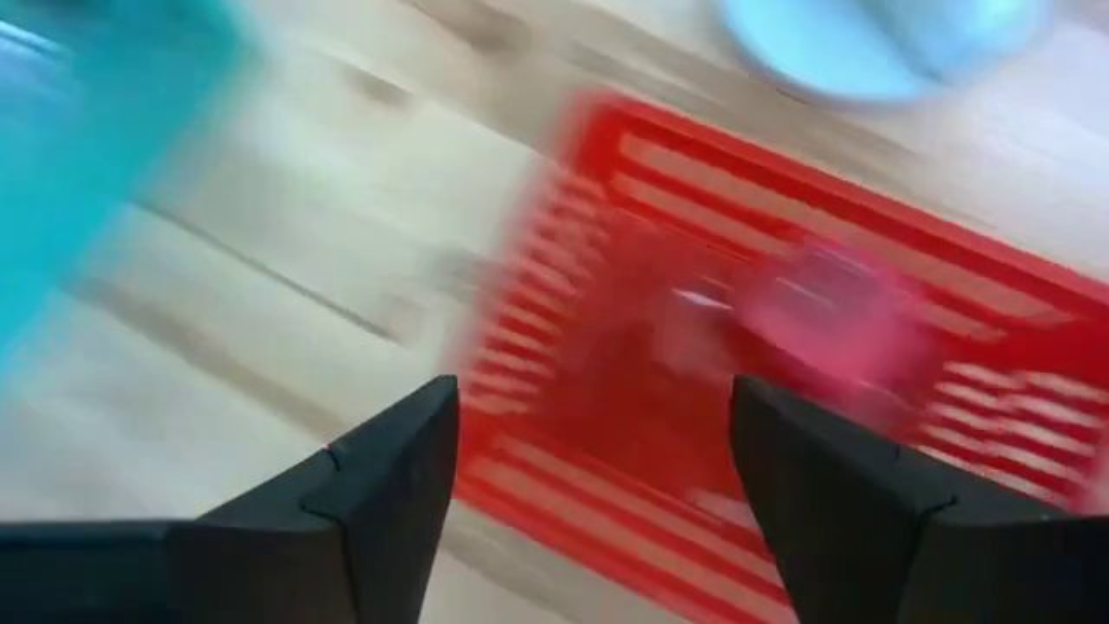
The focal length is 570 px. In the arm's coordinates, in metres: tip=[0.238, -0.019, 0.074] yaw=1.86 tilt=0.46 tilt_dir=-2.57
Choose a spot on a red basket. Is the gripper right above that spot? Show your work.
Red basket: at (671, 205)
Going straight down, the gripper lands at: (616, 381)
Error right in the image: about 0.020 m
Error up in the image: about 0.061 m
Image right, in the arm's axes = (cos(yaw), sin(yaw)) = (cos(1.86), sin(1.86)) = (-0.285, 0.958)
Image up, in the arm's axes = (-sin(yaw), cos(yaw)) = (-0.958, -0.285)
Move = error right * image right + error up * image up = 0.020 * (-0.285, 0.958) + 0.061 * (-0.958, -0.285) = (-0.064, 0.002) m
Goal = tip + move = (0.238, -0.019) + (-0.064, 0.002) = (0.174, -0.017) m
Length of the move = sqrt((-0.064)^2 + 0.002^2) = 0.064 m
Lined up (within 0.02 m)? 0.064 >= 0.02, so no
